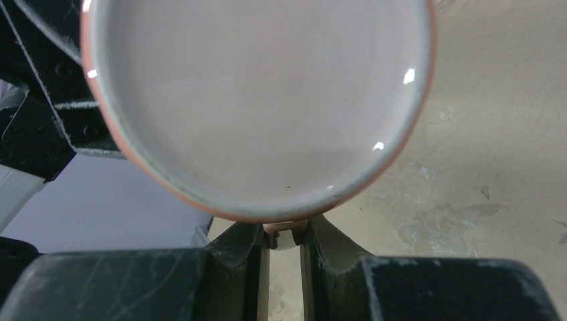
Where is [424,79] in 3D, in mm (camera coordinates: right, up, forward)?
(42, 26, 89)

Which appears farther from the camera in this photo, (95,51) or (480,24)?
(480,24)

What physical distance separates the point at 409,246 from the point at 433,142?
13.3cm

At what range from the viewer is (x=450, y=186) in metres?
0.332

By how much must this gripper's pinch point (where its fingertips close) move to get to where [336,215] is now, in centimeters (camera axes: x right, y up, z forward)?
(7.6, -5.3, 30.4)

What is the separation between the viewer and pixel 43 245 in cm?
63.8

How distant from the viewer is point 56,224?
64.0 cm

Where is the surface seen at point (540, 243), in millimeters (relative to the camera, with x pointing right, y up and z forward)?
(229, -72, 260)

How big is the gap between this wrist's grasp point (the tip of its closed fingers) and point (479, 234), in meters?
0.255

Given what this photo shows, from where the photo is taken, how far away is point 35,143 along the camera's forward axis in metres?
0.224

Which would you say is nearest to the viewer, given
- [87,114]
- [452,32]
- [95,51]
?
[95,51]

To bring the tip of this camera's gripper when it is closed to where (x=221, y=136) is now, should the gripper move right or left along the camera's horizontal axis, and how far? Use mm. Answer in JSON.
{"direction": "left", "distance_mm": 18}

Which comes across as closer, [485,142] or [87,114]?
[87,114]

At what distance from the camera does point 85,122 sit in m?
0.145

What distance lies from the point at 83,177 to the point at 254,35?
714mm

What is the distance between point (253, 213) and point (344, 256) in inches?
1.15

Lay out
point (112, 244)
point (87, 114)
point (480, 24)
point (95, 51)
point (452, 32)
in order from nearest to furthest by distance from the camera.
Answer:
point (95, 51) → point (87, 114) → point (480, 24) → point (452, 32) → point (112, 244)

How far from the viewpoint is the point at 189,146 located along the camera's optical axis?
8.5 cm

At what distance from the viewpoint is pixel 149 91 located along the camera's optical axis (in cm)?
8.2

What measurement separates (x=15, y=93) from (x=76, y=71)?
4.99 inches

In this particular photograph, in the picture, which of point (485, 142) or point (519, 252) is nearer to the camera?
point (519, 252)

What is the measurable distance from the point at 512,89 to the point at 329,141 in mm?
322

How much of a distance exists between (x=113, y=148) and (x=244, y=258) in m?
0.116

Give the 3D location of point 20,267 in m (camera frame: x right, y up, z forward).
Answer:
(-0.328, -0.125, 0.351)

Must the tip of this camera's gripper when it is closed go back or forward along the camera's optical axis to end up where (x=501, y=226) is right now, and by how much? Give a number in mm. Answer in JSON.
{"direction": "forward", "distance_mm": 138}

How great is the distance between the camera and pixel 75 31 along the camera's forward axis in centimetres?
12.4

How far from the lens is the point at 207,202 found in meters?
0.082
